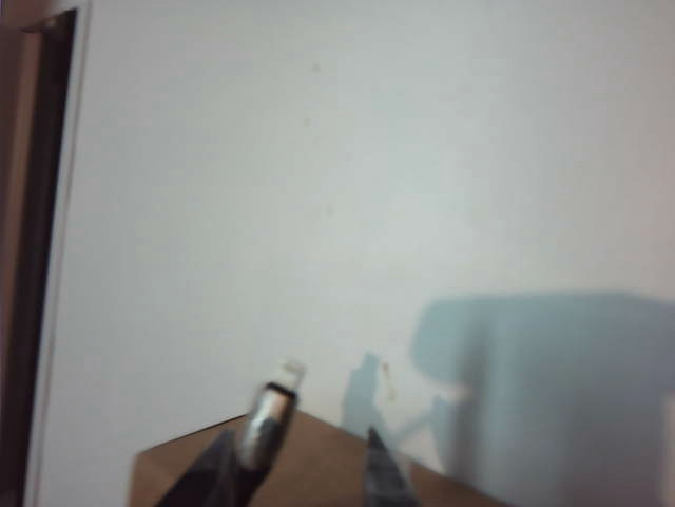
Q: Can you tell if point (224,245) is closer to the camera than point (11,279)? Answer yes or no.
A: Yes
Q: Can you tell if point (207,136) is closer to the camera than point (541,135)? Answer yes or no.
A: No
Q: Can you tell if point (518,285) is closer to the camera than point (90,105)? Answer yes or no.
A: Yes
